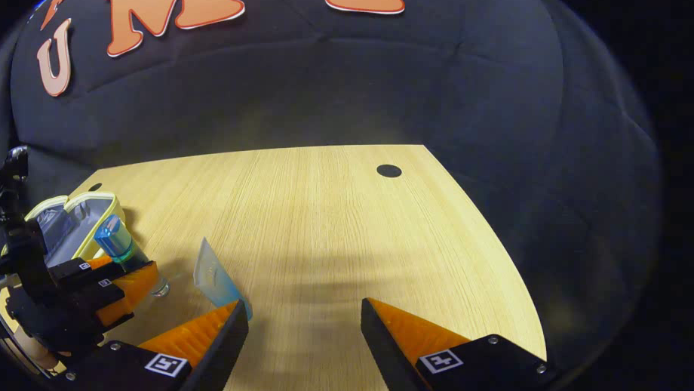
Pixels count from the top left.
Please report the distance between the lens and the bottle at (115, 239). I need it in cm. 16.1 centimeters
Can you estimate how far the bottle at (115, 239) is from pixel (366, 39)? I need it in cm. 55.5 centimeters
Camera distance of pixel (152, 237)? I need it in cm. 31.3 centimeters
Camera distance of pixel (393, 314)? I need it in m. 0.126 meters
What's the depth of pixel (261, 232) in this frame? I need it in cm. 35.1 centimeters
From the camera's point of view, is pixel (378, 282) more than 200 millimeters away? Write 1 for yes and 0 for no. 1
